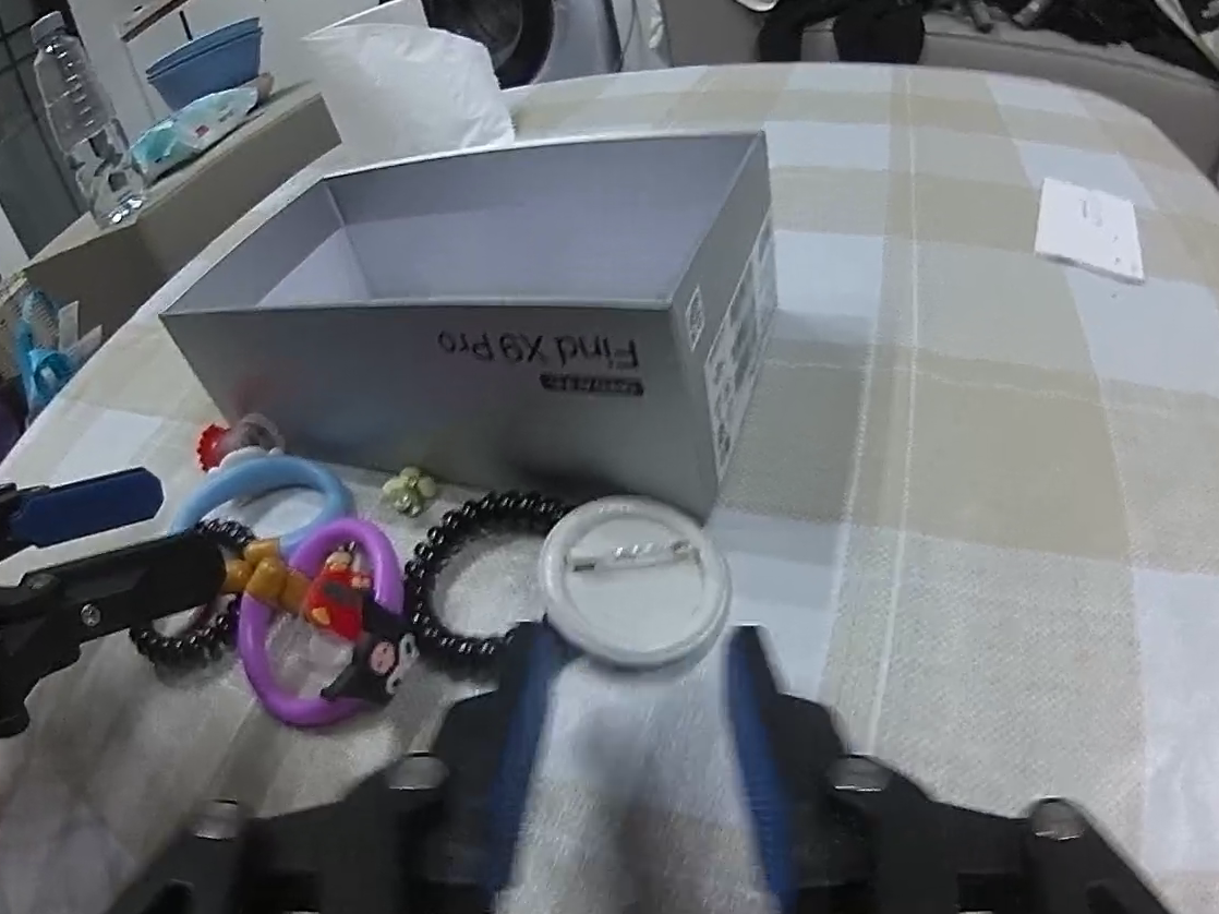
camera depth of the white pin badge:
0.149 m
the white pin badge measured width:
0.043 m
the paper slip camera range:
0.232 m
